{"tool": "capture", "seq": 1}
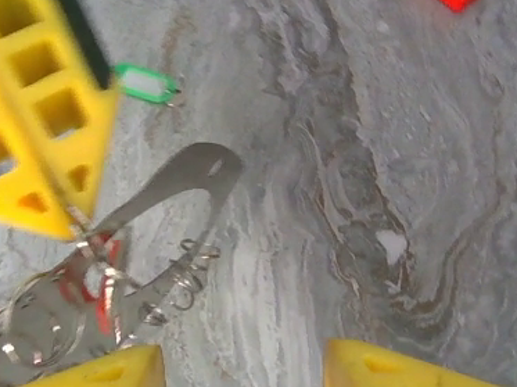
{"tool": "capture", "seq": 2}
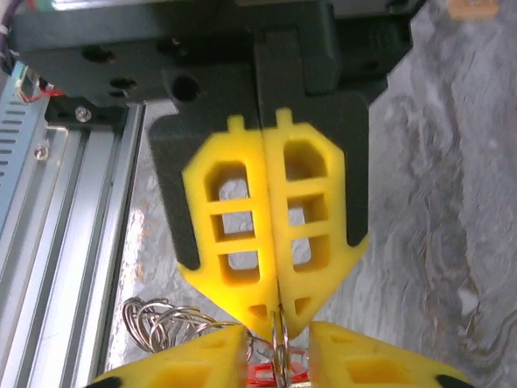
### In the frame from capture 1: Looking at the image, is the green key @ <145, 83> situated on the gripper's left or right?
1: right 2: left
2

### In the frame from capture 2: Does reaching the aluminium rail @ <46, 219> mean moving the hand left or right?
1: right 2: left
2

